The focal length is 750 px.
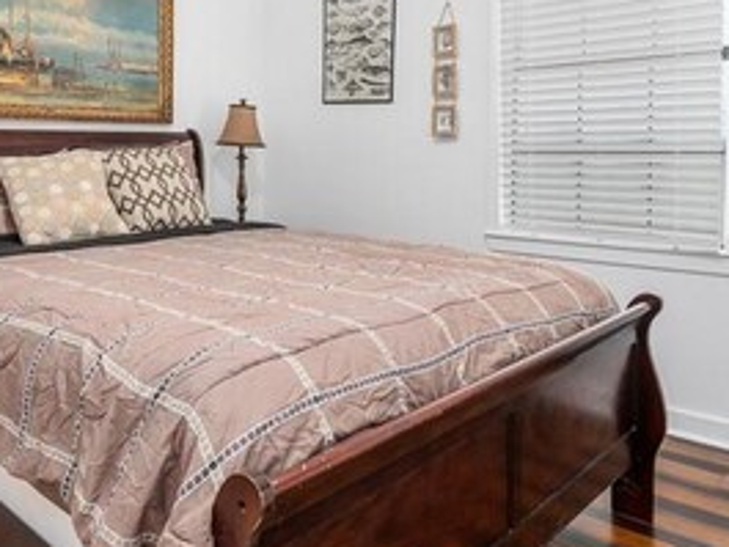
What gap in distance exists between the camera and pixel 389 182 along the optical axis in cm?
410

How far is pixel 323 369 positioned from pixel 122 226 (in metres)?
1.95

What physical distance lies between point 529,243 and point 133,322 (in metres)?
2.40

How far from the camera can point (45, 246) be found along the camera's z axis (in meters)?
2.69

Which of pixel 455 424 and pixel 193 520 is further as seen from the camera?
pixel 455 424

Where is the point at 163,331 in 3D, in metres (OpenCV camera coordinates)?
(-0.41, 0.11, 1.49)

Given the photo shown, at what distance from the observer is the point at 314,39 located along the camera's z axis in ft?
14.0

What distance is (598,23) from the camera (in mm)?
3264

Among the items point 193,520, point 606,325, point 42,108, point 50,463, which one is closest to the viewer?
point 193,520

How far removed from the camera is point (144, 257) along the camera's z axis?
2476mm

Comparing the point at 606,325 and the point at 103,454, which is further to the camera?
the point at 606,325

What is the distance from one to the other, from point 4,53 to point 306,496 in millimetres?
2839

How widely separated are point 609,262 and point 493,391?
75.4 inches

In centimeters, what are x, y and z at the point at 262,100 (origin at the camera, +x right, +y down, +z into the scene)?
(-65, -110, 457)

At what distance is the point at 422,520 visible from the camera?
1.57m

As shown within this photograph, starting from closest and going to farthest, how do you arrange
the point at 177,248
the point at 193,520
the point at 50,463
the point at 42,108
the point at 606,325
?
the point at 193,520 < the point at 50,463 < the point at 606,325 < the point at 177,248 < the point at 42,108

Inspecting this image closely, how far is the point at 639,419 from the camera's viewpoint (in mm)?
2507

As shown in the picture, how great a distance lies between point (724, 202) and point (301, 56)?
2418 mm

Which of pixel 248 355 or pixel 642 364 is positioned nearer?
pixel 248 355

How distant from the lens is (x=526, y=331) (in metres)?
1.98

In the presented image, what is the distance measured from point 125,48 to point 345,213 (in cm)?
153

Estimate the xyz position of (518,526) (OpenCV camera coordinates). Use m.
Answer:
(0.34, 0.57, 1.91)

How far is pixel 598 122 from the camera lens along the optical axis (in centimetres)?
335
